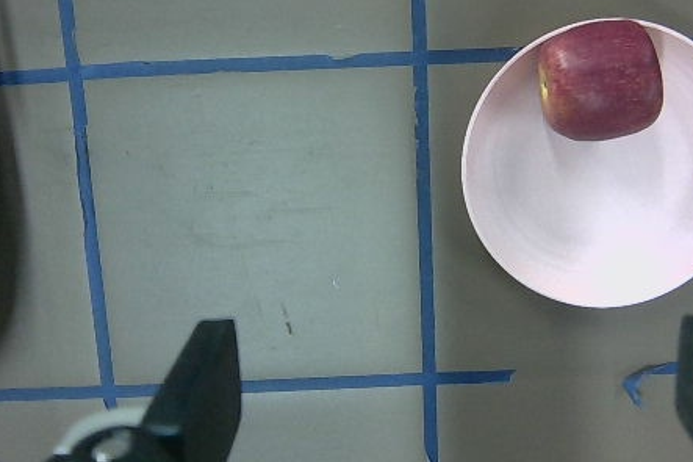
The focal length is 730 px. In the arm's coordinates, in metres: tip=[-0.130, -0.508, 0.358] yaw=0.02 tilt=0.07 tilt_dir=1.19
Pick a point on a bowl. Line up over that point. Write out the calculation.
Bowl: at (595, 223)
Spot straight below the gripper: (418, 142)
Error right in the picture ≈ 0.126 m
Error up in the picture ≈ -0.061 m
Picture right, in the arm's axes = (cos(yaw), sin(yaw)) = (cos(0.02), sin(0.02)) = (1.000, 0.020)
Picture up, in the arm's axes = (-sin(yaw), cos(yaw)) = (-0.020, 1.000)
Move = error right × picture right + error up × picture up = 0.126 × (1.000, 0.020) + (-0.061) × (-0.020, 1.000) = (0.127, -0.058) m
Target = tip + move = (-0.130, -0.508) + (0.127, -0.058) = (-0.003, -0.566) m
Distance to move = √(0.127² + (-0.058)²) = 0.140 m
Lined up already (within 0.02 m)? 0.140 ≥ 0.02, so no
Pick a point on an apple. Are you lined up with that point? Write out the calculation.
Apple: at (598, 68)
Spot straight below the gripper: (418, 142)
Error right in the picture ≈ 0.106 m
Error up in the picture ≈ 0.051 m
Picture right, in the arm's axes = (cos(yaw), sin(yaw)) = (cos(0.02), sin(0.02)) = (1.000, 0.020)
Picture up, in the arm's axes = (-sin(yaw), cos(yaw)) = (-0.020, 1.000)
Move = error right × picture right + error up × picture up = 0.106 × (1.000, 0.020) + 0.051 × (-0.020, 1.000) = (0.105, 0.053) m
Target = tip + move = (-0.130, -0.508) + (0.105, 0.053) = (-0.025, -0.455) m
Distance to move = √(0.105² + 0.053²) = 0.118 m
Lined up (within 0.02 m)? 0.118 ≥ 0.02, so no
